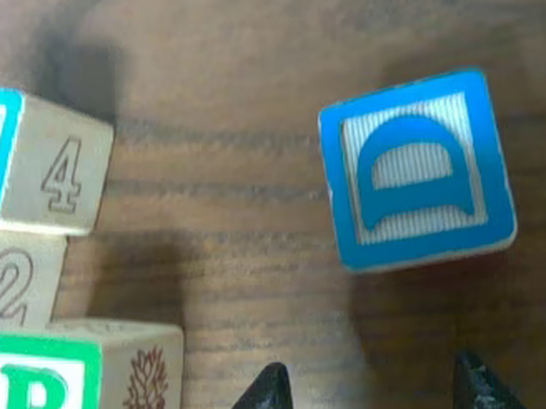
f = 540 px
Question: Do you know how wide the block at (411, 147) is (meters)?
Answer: 0.030

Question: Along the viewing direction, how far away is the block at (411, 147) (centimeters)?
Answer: 9.3

